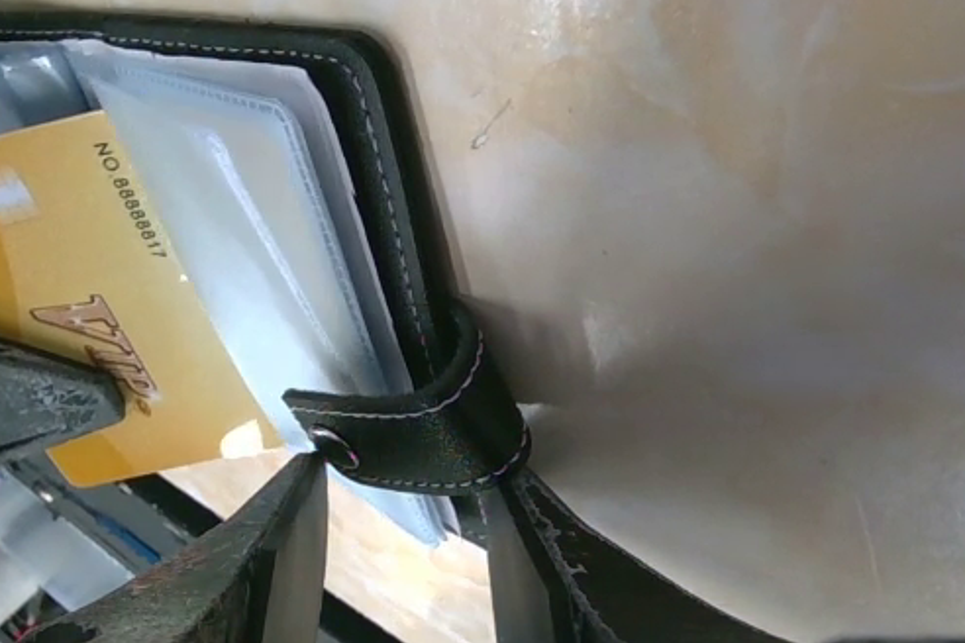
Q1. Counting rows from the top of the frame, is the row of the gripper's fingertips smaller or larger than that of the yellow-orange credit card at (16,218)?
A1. The row number is larger for the gripper's fingertips.

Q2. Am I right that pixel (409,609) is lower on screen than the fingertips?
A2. Yes.

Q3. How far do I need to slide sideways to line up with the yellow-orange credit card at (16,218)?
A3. From here, 7.2 cm left.

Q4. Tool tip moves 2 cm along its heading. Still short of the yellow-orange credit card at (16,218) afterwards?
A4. yes

